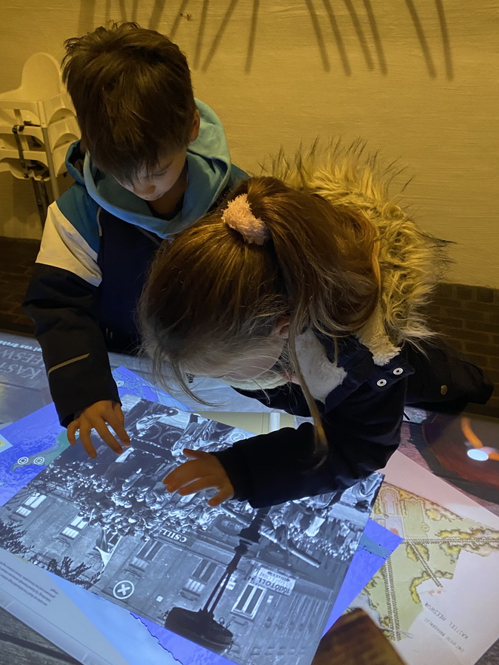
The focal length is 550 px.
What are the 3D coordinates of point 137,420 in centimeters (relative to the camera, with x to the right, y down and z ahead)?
(-19, 15, 91)

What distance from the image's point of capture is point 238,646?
623mm

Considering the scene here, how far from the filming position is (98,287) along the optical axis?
954 millimetres

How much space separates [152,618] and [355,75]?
5.27ft

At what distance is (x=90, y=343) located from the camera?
883mm

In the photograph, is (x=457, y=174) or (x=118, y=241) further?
(x=457, y=174)

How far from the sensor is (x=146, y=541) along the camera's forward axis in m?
0.73

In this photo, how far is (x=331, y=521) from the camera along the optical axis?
75 centimetres

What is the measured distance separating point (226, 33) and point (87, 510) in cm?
154

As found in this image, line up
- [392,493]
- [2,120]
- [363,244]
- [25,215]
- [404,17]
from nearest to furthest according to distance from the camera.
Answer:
1. [363,244]
2. [392,493]
3. [404,17]
4. [2,120]
5. [25,215]

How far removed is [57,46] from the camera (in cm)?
188

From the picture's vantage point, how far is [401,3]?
1560 millimetres

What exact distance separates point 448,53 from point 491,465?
4.28 feet

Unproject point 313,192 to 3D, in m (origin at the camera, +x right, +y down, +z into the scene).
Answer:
(0.07, -0.16, 0.62)

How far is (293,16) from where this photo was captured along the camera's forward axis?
164cm

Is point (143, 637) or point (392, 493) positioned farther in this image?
point (392, 493)

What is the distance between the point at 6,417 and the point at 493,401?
1.22m

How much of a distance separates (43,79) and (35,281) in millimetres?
1359

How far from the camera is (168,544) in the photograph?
28.5 inches

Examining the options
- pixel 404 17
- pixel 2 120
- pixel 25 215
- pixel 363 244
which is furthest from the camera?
pixel 25 215

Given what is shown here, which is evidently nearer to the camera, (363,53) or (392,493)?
(392,493)

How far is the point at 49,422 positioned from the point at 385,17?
57.6 inches

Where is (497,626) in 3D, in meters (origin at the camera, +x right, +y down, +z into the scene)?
(0.28, 0.33, 0.63)
